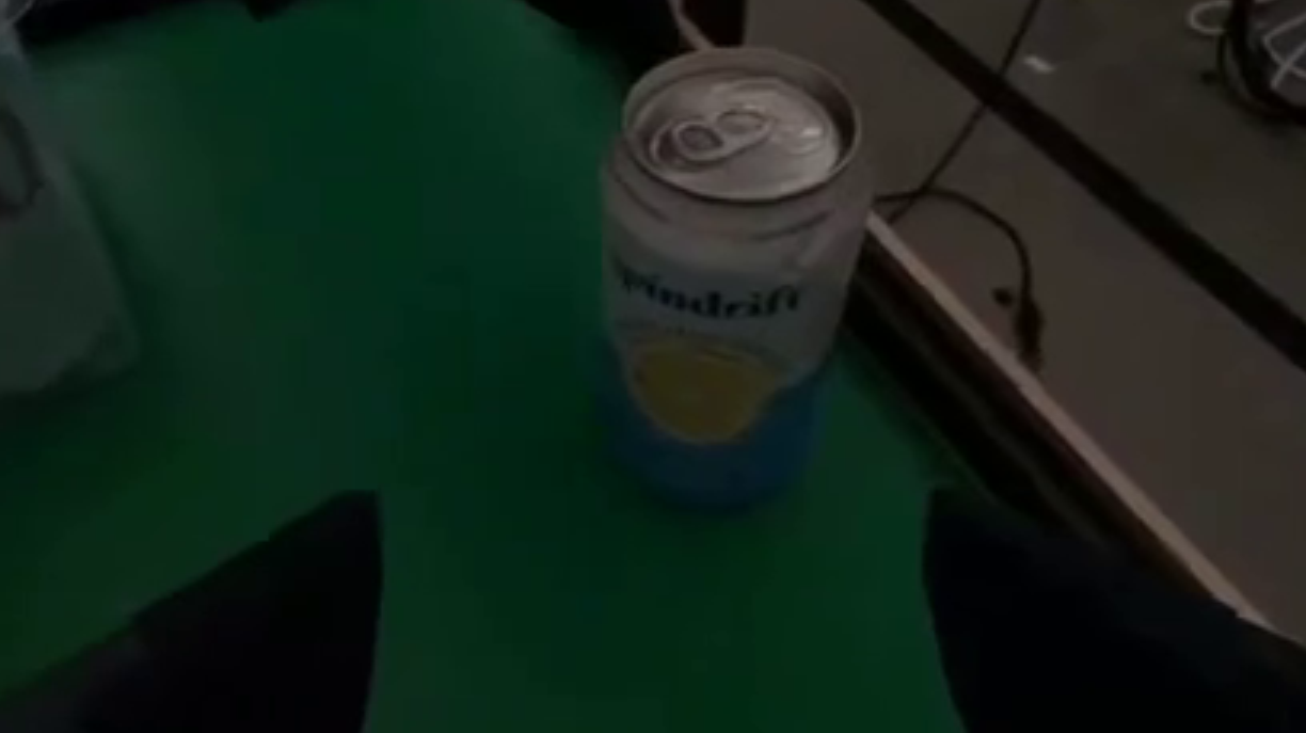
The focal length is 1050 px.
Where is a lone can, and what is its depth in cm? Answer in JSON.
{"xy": [728, 273], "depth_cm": 24.1}
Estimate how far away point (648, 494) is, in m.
0.324
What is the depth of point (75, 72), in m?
0.486
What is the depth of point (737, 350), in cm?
26.0
